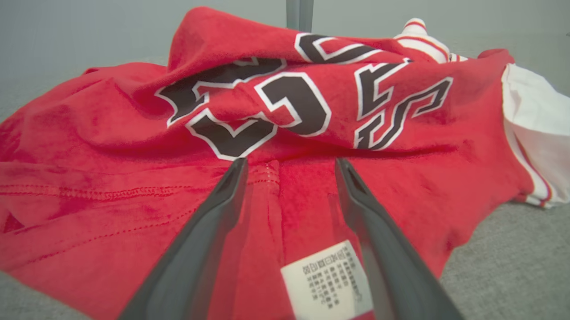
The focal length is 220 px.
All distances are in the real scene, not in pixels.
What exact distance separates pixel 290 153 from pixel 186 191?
0.066 metres

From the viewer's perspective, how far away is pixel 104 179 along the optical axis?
0.127 meters

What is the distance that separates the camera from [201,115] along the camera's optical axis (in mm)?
117

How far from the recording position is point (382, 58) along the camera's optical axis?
11.2cm

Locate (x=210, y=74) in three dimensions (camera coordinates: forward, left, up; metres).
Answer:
(0.120, 0.041, 0.044)

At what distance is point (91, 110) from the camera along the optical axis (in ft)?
0.456

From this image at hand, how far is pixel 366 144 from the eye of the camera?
12.8cm

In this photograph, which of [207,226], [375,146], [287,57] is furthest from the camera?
[375,146]

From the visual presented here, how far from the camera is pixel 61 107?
0.440ft

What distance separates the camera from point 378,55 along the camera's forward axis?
112mm

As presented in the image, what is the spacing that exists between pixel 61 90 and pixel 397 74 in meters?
0.226

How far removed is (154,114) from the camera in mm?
141

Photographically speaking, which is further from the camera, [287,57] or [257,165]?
[257,165]

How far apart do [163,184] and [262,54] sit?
0.094 metres

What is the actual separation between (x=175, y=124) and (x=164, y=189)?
0.128 ft

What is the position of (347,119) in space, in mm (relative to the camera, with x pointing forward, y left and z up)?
(116, -34, 18)

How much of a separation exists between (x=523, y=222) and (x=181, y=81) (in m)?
0.213

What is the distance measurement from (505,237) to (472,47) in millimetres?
286

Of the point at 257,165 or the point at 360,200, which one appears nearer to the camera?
the point at 360,200

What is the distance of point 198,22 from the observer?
10.7 centimetres

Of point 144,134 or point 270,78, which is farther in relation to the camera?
point 144,134

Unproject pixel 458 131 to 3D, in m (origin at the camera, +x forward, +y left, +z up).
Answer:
(0.146, -0.120, 0.015)

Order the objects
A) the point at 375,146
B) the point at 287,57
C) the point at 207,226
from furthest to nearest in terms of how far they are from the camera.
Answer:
the point at 375,146
the point at 287,57
the point at 207,226
